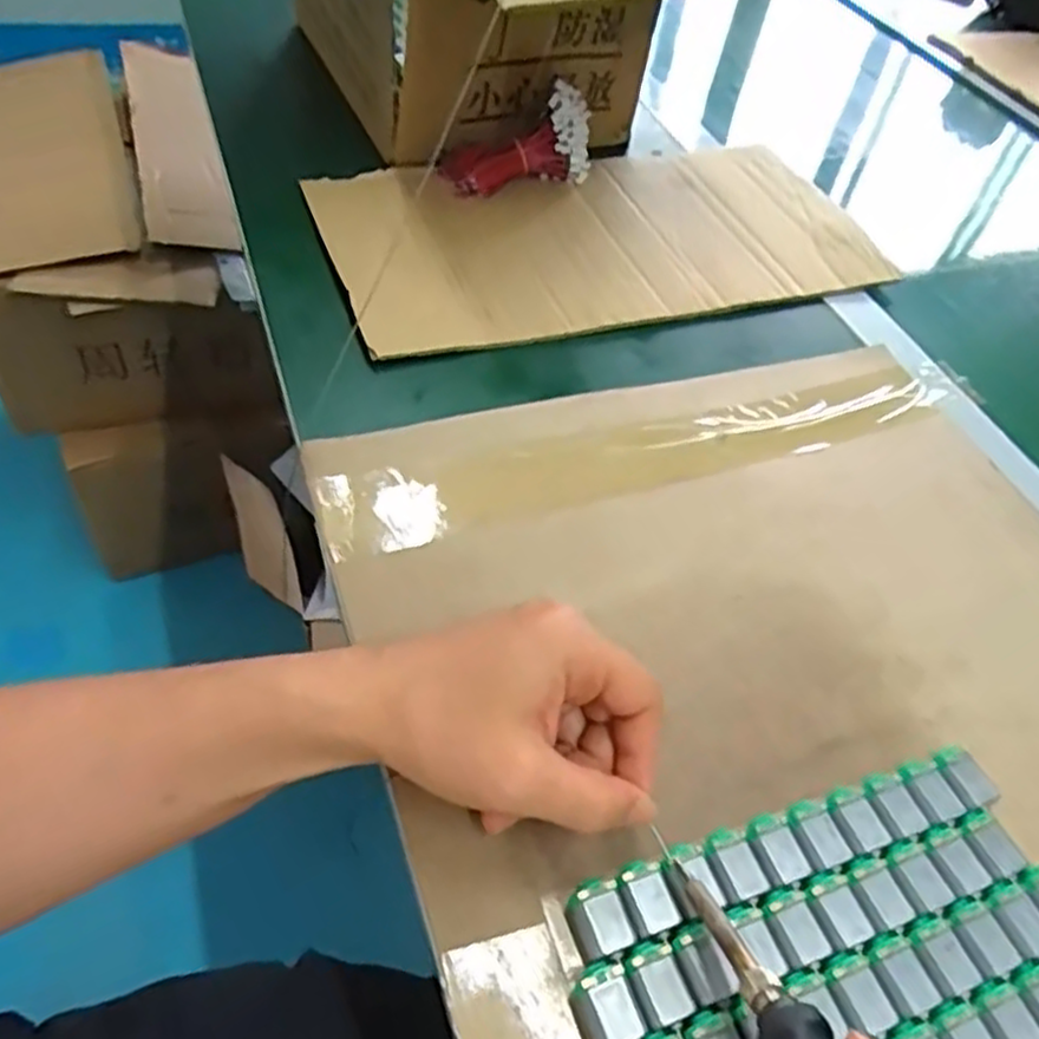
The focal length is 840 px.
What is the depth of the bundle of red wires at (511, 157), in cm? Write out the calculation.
Endpoints: (458, 191), (586, 102)
Physical size ~ 11.8 cm
Apparent size = sqrt((586 - 458)**2 + (191 - 102)**2) = 156 px
Depth = focal length * physical size / apparent size = 840 * 11.8 / 156 = 63.5 cm
